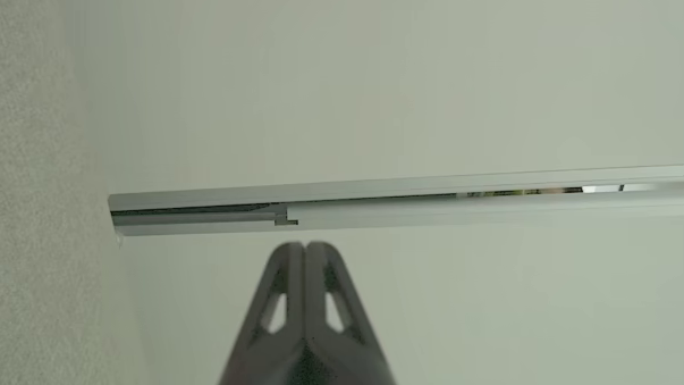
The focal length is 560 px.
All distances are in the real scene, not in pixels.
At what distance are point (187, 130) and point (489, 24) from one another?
16.06 inches

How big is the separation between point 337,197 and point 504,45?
0.290 metres

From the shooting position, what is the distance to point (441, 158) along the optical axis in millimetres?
789

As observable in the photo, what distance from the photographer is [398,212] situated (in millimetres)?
788

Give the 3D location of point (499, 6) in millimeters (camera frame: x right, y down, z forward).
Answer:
(194, -227, 721)

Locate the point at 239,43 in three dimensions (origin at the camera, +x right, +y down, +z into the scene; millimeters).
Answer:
(-126, -183, 713)

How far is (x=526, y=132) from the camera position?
2.521 ft

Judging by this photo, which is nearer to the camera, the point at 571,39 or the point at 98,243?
the point at 98,243

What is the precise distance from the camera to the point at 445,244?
0.793m

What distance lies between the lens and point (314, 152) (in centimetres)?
77.7

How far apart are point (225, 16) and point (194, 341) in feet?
1.616

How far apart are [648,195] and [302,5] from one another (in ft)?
1.726

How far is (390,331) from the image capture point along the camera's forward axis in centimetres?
83.0

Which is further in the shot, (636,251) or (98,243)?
(636,251)

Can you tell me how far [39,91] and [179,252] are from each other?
1.719ft

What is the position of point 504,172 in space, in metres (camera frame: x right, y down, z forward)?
(0.225, -0.027, 0.787)

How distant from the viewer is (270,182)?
787 mm

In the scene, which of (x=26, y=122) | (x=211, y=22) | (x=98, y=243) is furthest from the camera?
(x=211, y=22)

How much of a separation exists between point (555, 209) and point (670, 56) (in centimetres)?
23.4

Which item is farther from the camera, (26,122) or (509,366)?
(509,366)

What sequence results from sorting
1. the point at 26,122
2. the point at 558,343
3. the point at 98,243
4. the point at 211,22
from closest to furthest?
the point at 26,122 < the point at 98,243 < the point at 211,22 < the point at 558,343

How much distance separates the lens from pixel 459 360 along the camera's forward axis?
33.28 inches

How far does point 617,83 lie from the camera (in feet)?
2.451
